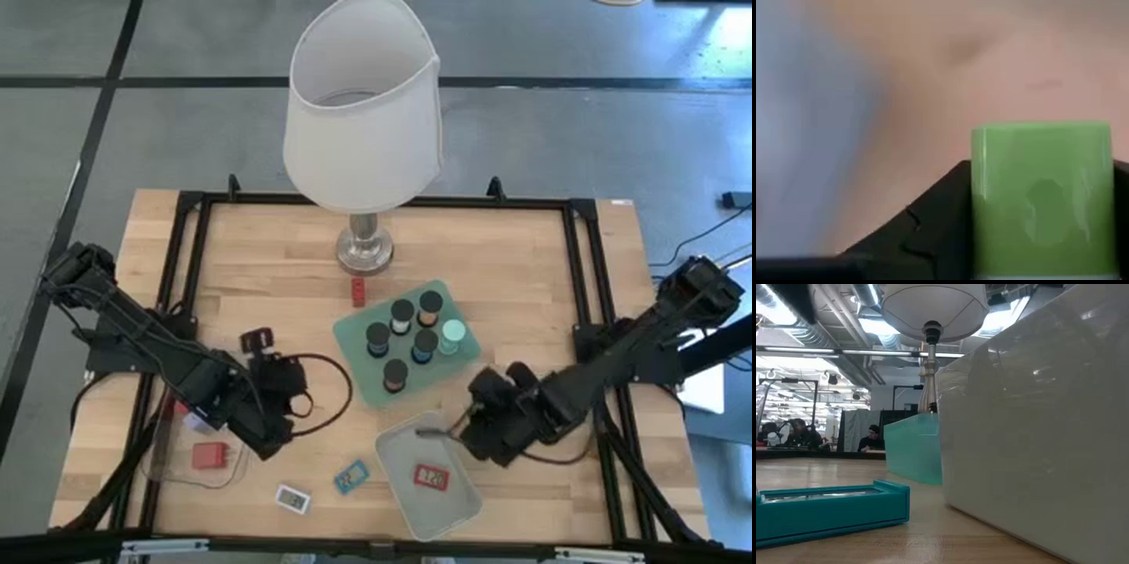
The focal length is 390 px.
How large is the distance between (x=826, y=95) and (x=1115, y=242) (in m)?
0.143

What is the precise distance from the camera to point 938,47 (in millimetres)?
173

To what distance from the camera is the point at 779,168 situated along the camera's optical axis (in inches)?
7.48

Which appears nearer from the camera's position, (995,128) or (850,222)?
(995,128)

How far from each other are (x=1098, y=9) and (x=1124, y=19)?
0.012m

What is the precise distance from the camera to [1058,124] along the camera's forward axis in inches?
3.22

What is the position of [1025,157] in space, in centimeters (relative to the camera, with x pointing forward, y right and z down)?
(8.2, 1.8, 0.4)

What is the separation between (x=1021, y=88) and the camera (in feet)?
0.533

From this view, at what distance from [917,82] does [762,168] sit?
8.2 cm

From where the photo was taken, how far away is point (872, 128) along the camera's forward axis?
0.588 feet

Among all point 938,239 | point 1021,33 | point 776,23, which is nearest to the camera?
point 938,239

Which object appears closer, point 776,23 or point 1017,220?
point 1017,220

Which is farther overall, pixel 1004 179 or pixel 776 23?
pixel 776 23

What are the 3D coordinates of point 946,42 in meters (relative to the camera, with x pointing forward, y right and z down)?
(0.172, 0.002, -0.044)

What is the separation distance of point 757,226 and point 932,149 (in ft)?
0.288

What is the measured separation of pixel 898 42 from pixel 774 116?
0.222 ft

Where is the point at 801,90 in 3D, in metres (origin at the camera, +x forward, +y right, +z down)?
(0.188, -0.064, -0.023)

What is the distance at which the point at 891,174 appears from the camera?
177 millimetres

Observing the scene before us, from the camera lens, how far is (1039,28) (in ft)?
0.527

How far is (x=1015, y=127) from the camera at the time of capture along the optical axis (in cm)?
8.4

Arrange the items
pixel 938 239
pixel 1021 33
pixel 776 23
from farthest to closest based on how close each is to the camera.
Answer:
pixel 776 23, pixel 1021 33, pixel 938 239

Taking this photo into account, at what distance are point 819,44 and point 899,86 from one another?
0.043m

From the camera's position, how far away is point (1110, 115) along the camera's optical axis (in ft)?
0.499
